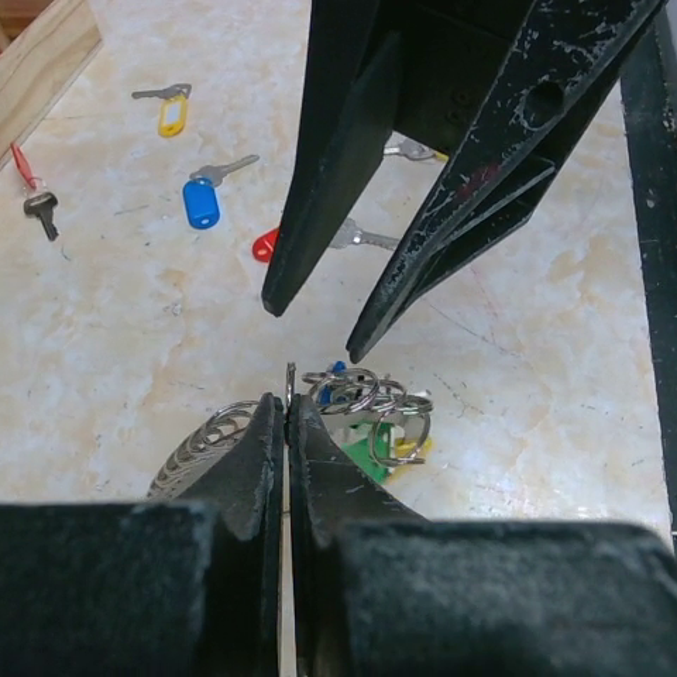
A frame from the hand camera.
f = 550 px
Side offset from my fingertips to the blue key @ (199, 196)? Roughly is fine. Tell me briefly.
Should be 0.06 m to the left.
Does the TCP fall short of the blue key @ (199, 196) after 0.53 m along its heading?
no
